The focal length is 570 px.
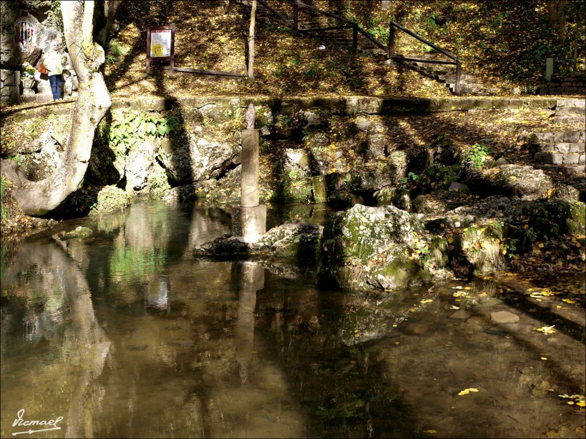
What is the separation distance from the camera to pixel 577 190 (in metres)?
10.8

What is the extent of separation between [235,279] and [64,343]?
9.76 ft

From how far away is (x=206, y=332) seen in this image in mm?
6879

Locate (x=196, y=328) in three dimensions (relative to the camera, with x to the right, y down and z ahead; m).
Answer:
(-1.18, 1.34, 7.01)

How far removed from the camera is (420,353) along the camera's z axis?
244 inches

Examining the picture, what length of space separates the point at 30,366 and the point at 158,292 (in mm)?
2533

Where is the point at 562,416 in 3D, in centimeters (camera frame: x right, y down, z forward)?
(226, 166, 483)

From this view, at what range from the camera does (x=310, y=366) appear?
5.98 metres

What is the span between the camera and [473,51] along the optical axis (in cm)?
2062

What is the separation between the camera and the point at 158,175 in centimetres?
1659

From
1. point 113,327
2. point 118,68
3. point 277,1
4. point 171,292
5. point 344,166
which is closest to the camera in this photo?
point 113,327

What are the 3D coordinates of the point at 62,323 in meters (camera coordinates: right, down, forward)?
(-2.92, 1.32, 7.28)

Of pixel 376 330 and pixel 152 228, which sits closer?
pixel 376 330

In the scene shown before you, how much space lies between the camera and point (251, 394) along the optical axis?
17.8 feet

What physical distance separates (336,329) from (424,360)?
4.24 ft

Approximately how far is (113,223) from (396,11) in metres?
15.2

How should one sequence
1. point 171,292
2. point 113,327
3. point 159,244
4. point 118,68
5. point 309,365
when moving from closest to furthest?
point 309,365 < point 113,327 < point 171,292 < point 159,244 < point 118,68

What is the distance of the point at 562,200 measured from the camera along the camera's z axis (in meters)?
9.55

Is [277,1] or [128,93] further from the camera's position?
[277,1]

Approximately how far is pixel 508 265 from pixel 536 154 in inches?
186

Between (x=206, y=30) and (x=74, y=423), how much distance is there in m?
19.3

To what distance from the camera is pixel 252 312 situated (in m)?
7.57

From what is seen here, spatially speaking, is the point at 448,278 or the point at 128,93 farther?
the point at 128,93
